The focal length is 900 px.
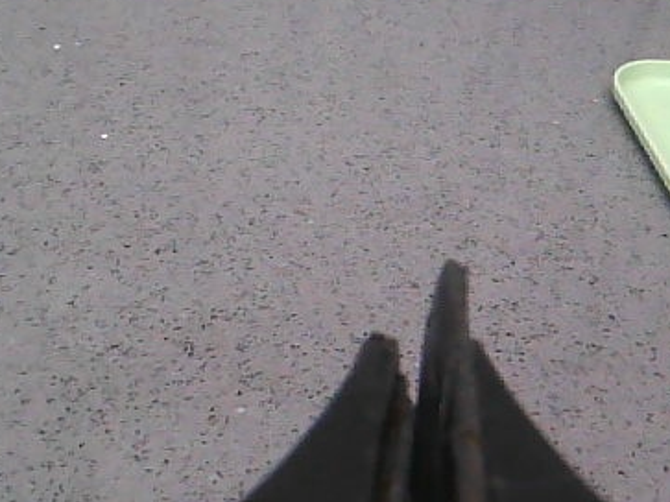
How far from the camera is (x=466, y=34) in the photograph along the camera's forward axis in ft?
1.941

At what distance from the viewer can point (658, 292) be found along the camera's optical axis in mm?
397

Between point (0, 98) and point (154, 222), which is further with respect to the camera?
point (0, 98)

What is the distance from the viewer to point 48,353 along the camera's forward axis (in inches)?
14.27

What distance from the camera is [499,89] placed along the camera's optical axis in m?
0.536

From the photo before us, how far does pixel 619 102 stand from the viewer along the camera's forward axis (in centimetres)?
51.1

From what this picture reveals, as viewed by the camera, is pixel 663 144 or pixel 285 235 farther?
pixel 663 144

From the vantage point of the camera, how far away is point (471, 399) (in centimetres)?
10.1

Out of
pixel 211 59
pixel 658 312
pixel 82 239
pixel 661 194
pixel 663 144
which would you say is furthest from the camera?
pixel 211 59

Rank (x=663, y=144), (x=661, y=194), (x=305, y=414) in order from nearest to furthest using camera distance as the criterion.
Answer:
(x=305, y=414) → (x=661, y=194) → (x=663, y=144)

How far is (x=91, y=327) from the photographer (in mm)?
373

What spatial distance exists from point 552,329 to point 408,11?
12.30 inches

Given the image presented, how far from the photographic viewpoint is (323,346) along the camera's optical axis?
0.368 metres

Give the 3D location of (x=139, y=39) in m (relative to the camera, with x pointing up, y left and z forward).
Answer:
(0.129, 0.118, 0.562)

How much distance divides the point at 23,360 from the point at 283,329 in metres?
0.097

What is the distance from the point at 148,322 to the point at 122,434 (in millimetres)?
56

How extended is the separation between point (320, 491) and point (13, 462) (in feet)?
0.882

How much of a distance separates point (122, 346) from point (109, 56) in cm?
23.8

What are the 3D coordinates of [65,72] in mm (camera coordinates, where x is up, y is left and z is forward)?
(101, 151, 526)

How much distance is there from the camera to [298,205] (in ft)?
1.439

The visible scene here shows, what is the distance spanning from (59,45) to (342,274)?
26.0cm

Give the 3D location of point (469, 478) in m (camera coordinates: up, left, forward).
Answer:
(-0.021, -0.013, 0.085)
